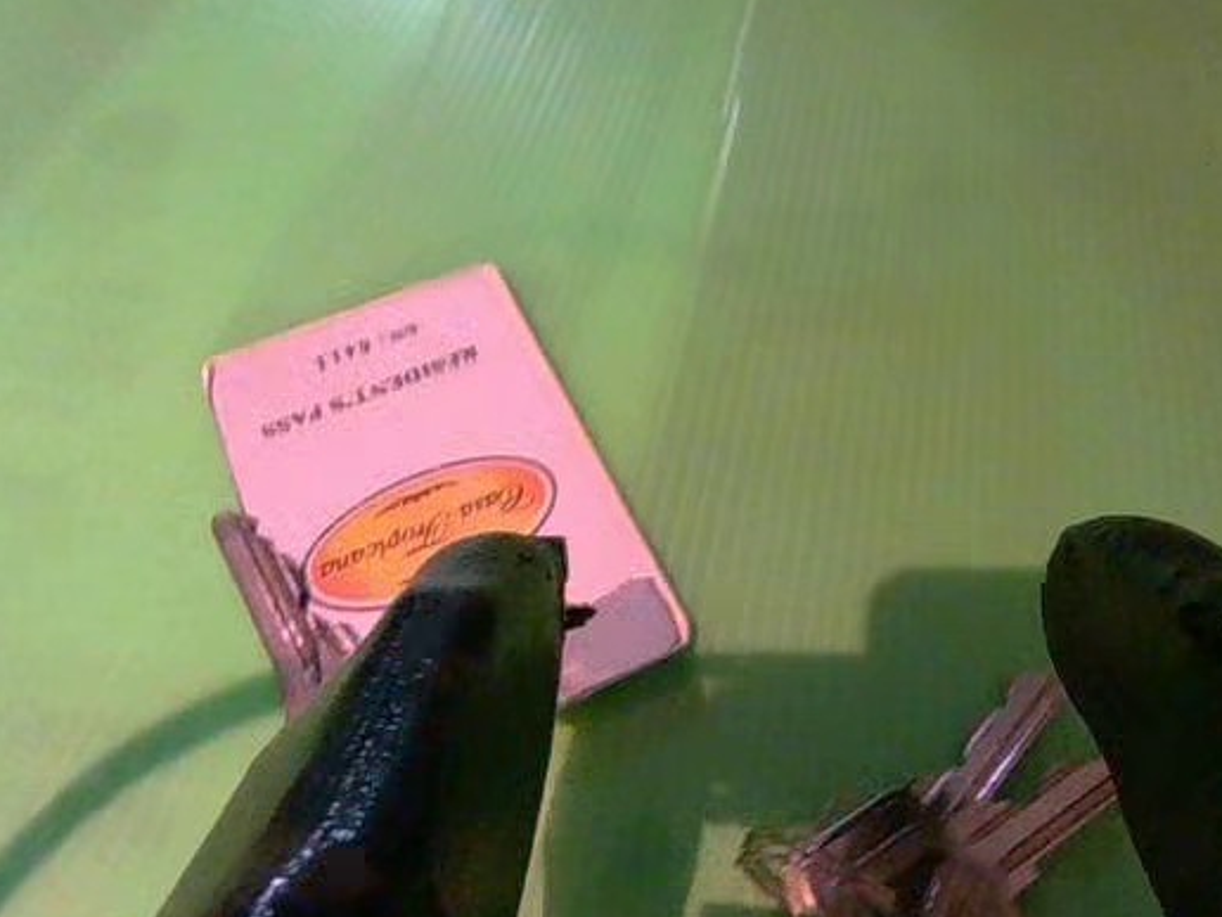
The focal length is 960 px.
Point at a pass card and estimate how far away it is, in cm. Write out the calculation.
Position in the image: (439, 522)
Edges: (297, 585), (584, 429)
Size in the image = √((584 − 297)² + (585 − 429)²) = 327 px
True size ≈ 5.0 cm
Distance = focal length × true size ÷ size in the image = 960 × 5.0 ÷ 327 = 14.7 cm
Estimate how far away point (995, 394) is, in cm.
17.1
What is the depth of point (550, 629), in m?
0.095
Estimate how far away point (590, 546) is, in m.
0.149
